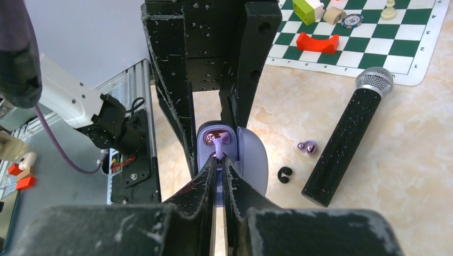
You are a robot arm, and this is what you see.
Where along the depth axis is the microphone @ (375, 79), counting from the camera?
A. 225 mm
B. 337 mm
B
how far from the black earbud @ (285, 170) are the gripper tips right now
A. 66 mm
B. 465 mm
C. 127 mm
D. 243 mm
D
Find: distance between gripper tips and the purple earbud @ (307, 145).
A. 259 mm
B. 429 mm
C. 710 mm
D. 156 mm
A
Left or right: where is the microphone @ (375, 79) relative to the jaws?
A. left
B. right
B
